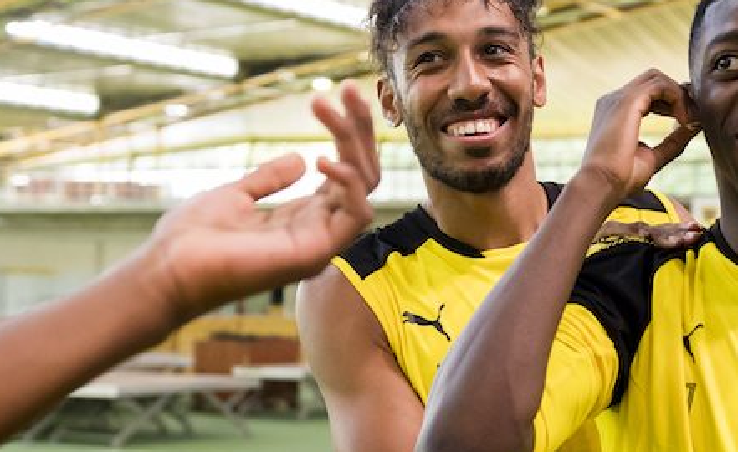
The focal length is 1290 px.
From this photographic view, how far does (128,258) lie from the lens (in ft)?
3.65

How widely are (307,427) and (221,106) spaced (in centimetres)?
1969

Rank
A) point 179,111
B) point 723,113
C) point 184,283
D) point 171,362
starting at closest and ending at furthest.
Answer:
point 184,283 → point 723,113 → point 171,362 → point 179,111

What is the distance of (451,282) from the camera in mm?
2445

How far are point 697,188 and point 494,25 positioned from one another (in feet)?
90.3

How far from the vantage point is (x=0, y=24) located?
25862 millimetres

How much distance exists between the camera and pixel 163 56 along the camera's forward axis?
30473 mm

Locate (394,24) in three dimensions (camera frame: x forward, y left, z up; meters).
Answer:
(2.54, -0.05, 0.40)

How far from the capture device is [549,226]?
1717 mm

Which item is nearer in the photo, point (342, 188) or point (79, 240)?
point (342, 188)

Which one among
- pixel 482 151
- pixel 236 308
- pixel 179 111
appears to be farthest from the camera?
pixel 179 111

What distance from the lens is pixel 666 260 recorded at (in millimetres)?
1969

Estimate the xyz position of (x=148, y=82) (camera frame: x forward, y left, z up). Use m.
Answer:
(34.24, 5.78, 3.75)

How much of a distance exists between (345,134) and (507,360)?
19.3 inches

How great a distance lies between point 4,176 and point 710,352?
33223 mm

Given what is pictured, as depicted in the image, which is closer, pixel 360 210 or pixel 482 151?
pixel 360 210

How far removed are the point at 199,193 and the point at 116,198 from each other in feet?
105

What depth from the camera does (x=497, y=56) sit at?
2.43m

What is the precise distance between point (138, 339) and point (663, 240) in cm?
113

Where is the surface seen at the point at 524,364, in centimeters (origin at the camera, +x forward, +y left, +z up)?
(163, -20, -18)

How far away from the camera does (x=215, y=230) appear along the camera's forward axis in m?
1.16

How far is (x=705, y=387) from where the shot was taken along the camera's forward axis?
5.95 feet

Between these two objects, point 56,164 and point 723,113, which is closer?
point 723,113
